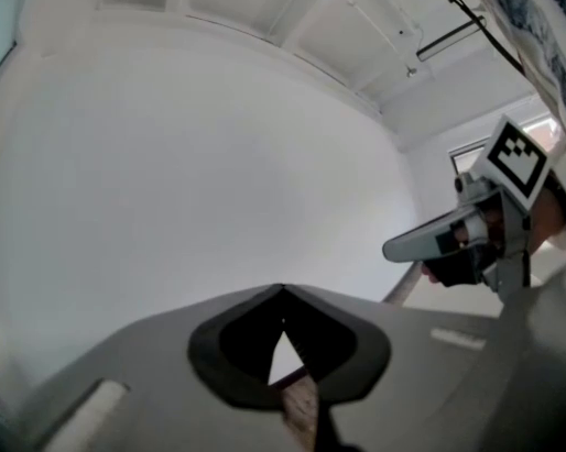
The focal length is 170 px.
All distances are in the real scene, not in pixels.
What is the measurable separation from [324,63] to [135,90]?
254.2 centimetres

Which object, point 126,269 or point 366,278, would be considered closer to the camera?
point 126,269

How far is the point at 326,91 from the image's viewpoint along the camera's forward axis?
5.342 ft

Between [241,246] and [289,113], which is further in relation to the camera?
[289,113]

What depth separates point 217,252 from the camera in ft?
2.45

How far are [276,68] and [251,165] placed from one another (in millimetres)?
1291

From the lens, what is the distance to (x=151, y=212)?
1.967 feet

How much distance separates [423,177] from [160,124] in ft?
12.49

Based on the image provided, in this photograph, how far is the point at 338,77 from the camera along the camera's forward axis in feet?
6.38

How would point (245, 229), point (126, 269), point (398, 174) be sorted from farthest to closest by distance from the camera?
point (398, 174) > point (245, 229) > point (126, 269)

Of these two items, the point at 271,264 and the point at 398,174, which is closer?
the point at 271,264

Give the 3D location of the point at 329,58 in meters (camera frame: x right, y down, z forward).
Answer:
(0.731, -2.412, 1.664)

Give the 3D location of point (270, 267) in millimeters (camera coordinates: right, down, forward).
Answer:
(-66, 225, 883)

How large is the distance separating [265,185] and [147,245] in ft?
2.21

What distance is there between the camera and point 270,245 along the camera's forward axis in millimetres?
898

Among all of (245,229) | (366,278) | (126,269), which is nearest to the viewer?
(126,269)

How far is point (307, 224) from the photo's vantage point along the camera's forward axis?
1.06 meters

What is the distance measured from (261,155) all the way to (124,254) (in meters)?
0.87

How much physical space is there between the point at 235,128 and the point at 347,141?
117.4cm

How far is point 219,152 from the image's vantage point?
2.598 ft

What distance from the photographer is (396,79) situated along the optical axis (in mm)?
1941

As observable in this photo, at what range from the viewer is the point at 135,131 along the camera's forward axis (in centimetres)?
55.6

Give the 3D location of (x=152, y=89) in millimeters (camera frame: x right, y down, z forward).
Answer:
(-741, -751, 586)
